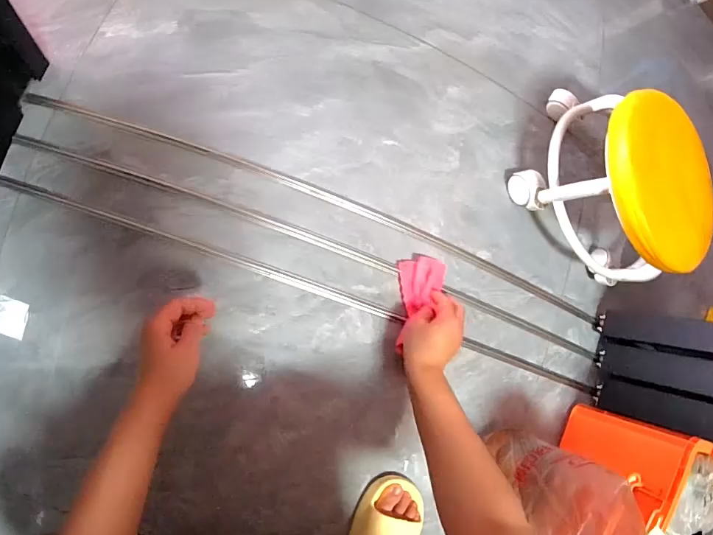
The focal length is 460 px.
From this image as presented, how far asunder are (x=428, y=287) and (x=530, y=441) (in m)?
0.26

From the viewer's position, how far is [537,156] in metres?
0.69

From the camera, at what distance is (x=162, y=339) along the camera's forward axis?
389 millimetres

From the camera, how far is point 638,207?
482 mm

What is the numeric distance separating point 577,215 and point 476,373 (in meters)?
0.33

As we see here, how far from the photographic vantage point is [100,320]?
0.47 metres

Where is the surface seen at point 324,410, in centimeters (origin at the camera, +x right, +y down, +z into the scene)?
(-4.2, 18.7, 57.3)

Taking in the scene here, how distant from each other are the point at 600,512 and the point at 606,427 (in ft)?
0.99

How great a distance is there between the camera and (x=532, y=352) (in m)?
0.68

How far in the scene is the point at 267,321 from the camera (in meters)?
0.55

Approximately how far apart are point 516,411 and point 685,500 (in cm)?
32.8

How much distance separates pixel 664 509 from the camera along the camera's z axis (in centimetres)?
44.7

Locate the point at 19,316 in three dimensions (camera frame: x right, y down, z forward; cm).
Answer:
(-41.3, 4.7, 44.3)

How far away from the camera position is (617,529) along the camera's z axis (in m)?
0.39

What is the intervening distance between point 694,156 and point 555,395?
1.477ft

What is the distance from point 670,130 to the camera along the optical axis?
1.594 ft

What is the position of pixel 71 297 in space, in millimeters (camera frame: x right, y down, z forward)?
(-340, 26, 466)

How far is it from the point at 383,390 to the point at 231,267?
0.851ft
